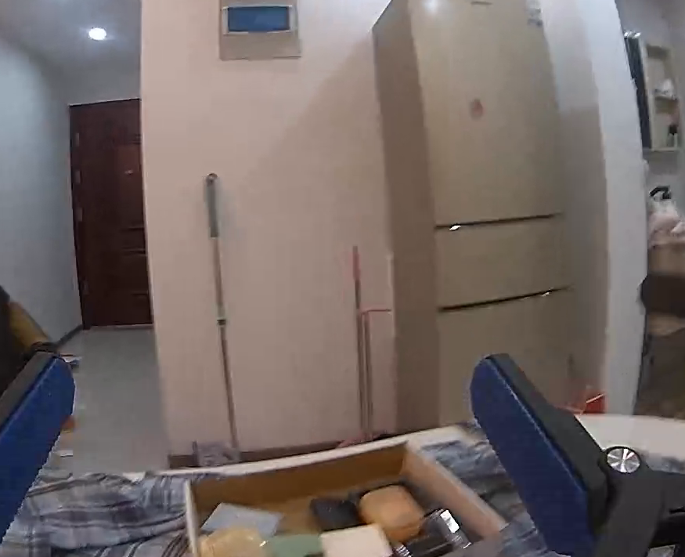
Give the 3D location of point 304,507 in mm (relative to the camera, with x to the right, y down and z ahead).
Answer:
(-32, 234, 452)

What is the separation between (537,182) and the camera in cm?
146.9

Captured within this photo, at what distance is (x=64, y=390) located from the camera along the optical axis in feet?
0.321

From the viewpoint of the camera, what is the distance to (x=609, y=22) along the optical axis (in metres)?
1.557

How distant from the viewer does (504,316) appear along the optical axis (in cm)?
150.5

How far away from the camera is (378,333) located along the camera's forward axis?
1906 millimetres

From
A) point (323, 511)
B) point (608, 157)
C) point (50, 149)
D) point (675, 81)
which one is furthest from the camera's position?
point (50, 149)

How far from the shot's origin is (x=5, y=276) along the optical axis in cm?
261.9

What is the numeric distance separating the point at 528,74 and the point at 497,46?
0.139 metres

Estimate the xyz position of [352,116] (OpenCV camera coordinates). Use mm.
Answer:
(49, -631, 1816)

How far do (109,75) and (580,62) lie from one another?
3.998m

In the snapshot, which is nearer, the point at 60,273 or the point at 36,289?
the point at 36,289

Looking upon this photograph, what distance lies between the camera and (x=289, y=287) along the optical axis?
6.014ft

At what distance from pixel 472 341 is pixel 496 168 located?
543 millimetres

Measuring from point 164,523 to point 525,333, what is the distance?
136.5 centimetres

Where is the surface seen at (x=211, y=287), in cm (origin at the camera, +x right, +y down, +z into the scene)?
(-49.1, 4.0, 177.6)

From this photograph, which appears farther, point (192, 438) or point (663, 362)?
point (663, 362)

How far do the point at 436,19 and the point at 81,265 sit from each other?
3926 millimetres

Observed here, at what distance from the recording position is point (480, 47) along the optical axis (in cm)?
137.7

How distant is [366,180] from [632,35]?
1874mm

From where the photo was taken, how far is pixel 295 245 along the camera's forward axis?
5.981ft

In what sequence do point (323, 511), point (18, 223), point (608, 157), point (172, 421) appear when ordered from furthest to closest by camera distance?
point (18, 223) > point (172, 421) > point (608, 157) > point (323, 511)
